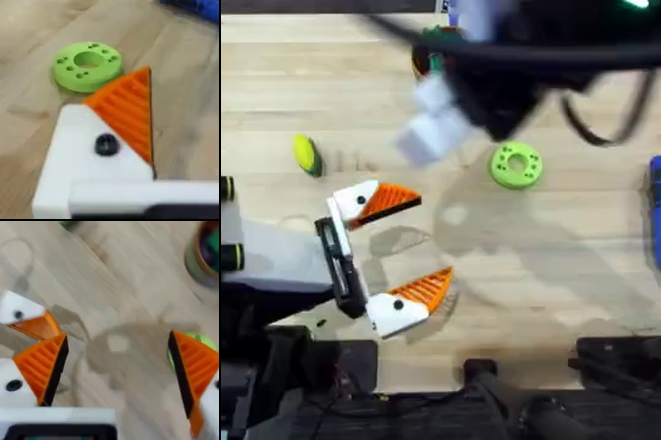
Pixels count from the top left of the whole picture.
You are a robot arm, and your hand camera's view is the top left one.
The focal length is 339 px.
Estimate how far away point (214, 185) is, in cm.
10.1
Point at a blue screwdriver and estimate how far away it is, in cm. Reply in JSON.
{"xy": [210, 5], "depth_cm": 56.8}
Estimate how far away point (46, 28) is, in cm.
52.0
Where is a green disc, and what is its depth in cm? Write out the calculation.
Location: (87, 67)
Opposite edges: (53, 72), (122, 62)
Size in the image = sqrt((122 - 53)^2 + (72 - 62)^2) = 70 px
Physical size: about 8.5 cm
Depth = focal length * physical size / size in the image = 339 * 8.5 / 70 = 41.2 cm
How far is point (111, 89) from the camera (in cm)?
16.8
